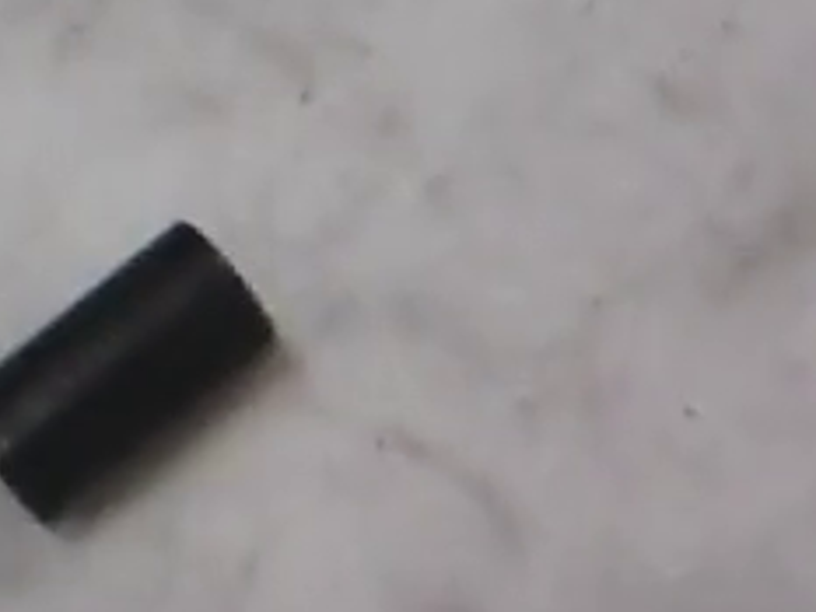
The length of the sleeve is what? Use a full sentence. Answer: At its longest, the sleeve measures roughly 3.4 centimeters.
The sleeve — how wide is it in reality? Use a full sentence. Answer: The width across the sleeve works out to 1.9 centimeters.
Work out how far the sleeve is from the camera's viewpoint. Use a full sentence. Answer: The distance from the camera to the sleeve is 18.6 centimeters.
